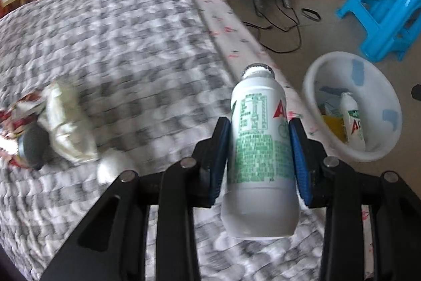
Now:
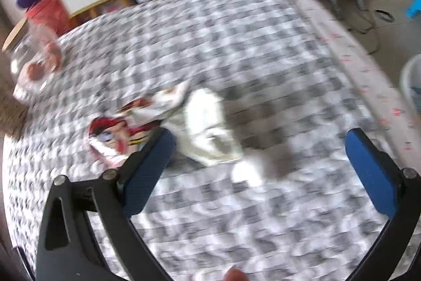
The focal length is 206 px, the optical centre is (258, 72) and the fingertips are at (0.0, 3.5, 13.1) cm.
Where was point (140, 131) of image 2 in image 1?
[20, 124]
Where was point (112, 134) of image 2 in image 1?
[3, 127]
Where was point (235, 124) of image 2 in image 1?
[102, 123]
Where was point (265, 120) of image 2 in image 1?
[132, 119]
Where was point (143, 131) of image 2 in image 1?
[22, 125]
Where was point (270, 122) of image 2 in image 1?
[136, 122]
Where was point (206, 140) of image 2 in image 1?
[63, 137]
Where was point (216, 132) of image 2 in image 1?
[67, 129]
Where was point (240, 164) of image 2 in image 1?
[102, 165]
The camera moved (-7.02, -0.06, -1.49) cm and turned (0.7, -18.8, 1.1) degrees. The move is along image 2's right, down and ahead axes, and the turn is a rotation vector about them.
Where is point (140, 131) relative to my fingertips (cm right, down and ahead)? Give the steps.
Same point in image 1: (20, 124)
Lens distortion: too large to triangulate
Depth by eye ≈ 16.1 cm
Right of the camera ≈ -10.8 cm
Down from the camera ≈ 5.3 cm
From the fingertips = (right, down, depth) - fingertips = (-10.8, 5.3, 16.1) - (0.0, 3.5, 13.1) = (-10.8, 1.8, 3.0) cm
Is that point where the fingertips would close? no
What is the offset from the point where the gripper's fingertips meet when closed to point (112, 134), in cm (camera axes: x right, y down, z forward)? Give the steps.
Same point in image 1: (3, 127)
Lens distortion: too large to triangulate
Depth by eye ≈ 15.6 cm
Right of the camera ≈ -14.1 cm
Down from the camera ≈ 5.9 cm
From the fingertips = (right, down, depth) - fingertips = (-14.1, 5.9, 15.6) - (0.0, 3.5, 13.1) = (-14.1, 2.4, 2.5) cm
Is that point where the fingertips would close? no
